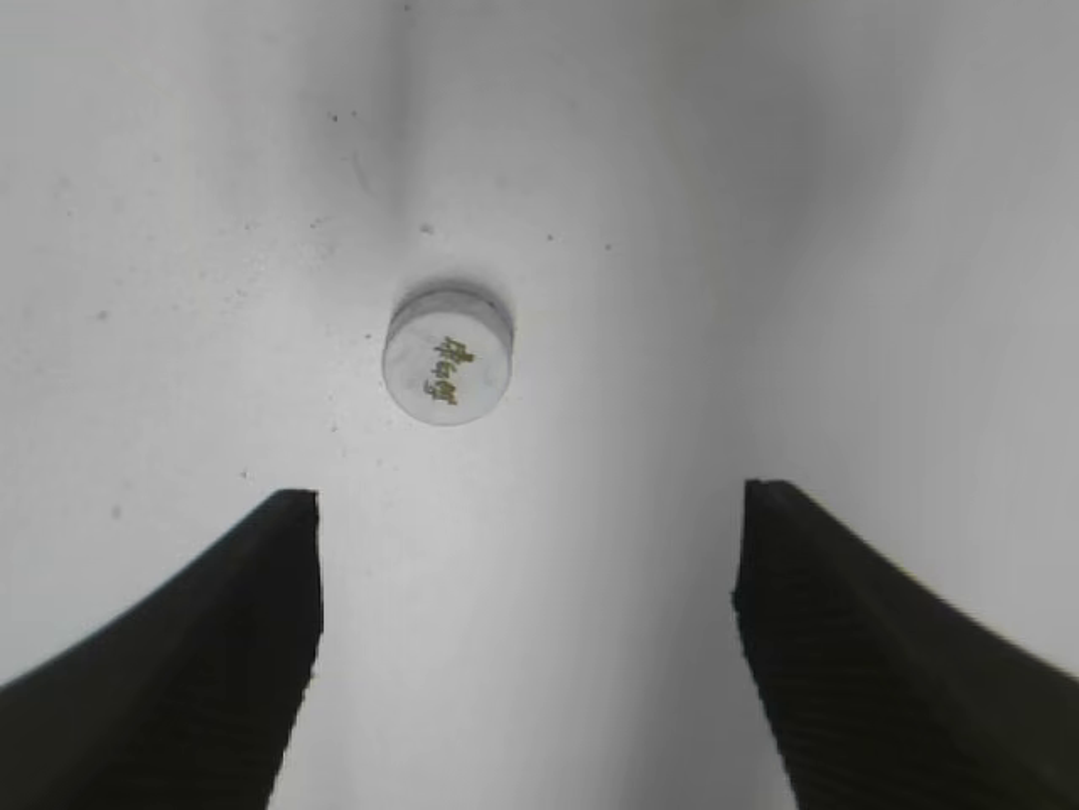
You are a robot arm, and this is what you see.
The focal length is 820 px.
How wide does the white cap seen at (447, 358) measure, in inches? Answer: Something like 1.1 inches.
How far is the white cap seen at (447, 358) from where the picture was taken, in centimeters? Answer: That's 18.1 centimeters.
